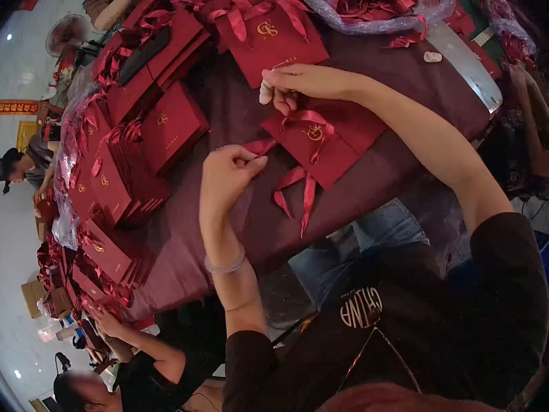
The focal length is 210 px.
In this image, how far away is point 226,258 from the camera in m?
0.285

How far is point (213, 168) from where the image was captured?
0.858 feet

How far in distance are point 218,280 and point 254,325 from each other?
95mm

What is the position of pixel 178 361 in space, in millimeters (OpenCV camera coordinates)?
(-321, 521, 508)

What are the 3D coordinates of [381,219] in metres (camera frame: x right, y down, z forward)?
(0.273, 0.033, 0.489)

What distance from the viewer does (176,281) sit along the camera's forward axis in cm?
41.1

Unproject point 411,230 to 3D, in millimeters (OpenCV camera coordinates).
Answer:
(346, 60, 447)

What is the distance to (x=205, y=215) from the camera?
26.4cm

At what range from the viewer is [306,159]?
288mm

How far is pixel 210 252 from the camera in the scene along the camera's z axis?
0.279 metres

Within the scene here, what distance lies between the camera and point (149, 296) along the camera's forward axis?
0.463 m

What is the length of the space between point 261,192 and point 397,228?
36.2cm

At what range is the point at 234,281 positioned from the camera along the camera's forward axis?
0.304m

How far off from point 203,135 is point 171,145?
62mm

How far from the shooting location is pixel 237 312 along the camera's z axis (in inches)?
12.44

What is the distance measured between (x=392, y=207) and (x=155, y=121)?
1.946 ft

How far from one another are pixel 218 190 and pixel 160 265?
0.299 metres
